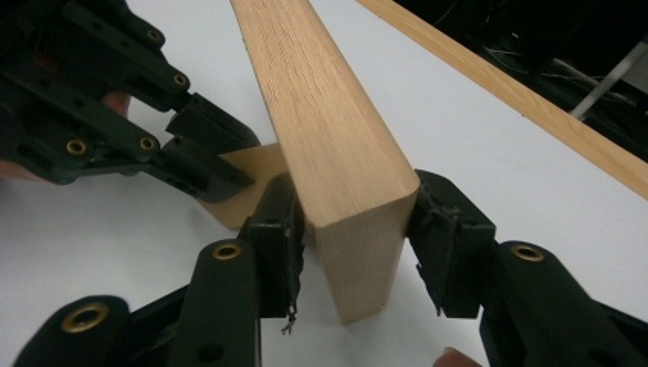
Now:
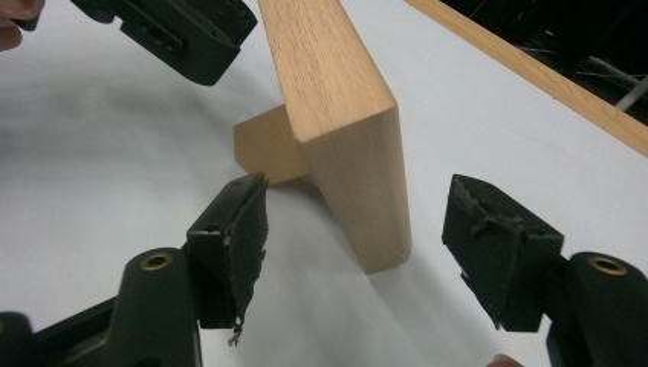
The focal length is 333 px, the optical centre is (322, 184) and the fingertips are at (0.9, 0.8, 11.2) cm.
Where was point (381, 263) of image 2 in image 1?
[360, 315]
